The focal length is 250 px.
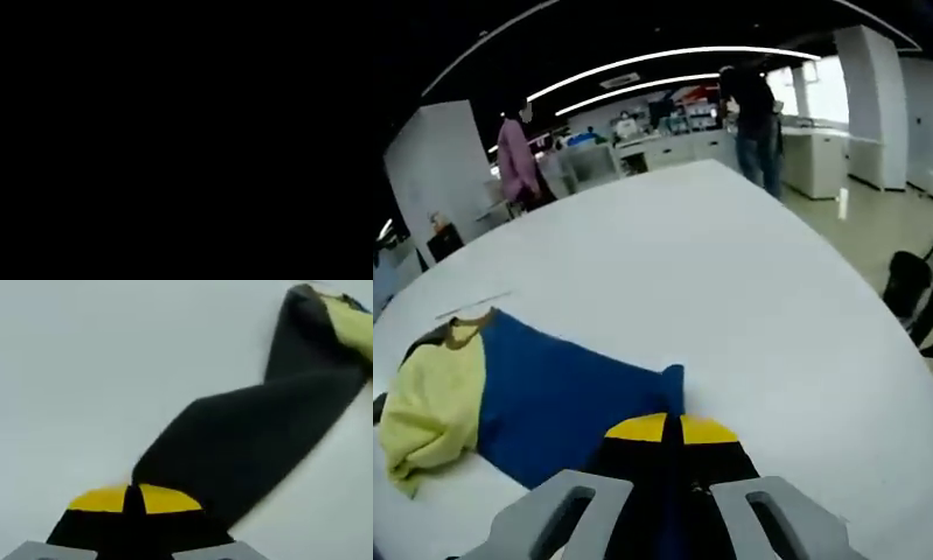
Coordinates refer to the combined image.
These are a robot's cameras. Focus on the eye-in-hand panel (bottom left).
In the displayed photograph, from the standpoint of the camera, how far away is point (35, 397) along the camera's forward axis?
148 millimetres

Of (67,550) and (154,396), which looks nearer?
(67,550)

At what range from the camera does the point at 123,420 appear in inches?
6.09

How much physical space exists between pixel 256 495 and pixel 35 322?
23.0 centimetres

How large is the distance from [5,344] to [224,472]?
7.97 inches

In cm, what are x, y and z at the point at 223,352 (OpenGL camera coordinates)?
(3.3, 5.7, -20.7)

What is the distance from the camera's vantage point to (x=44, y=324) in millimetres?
188

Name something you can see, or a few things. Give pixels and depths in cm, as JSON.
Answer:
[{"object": "garment", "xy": [262, 426], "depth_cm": 16.3}]

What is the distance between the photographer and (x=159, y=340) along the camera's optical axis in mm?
201

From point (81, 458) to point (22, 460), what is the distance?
37 millimetres

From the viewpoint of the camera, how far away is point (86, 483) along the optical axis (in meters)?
0.128

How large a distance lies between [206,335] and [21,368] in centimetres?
16.1

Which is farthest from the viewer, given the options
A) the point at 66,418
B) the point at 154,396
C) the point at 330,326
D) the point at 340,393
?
the point at 330,326

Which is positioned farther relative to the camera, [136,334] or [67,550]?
[136,334]

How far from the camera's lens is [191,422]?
155 mm

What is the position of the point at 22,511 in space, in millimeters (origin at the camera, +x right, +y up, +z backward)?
(-86, -55, -110)

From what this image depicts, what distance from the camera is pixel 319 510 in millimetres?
146

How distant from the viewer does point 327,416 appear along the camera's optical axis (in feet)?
0.597
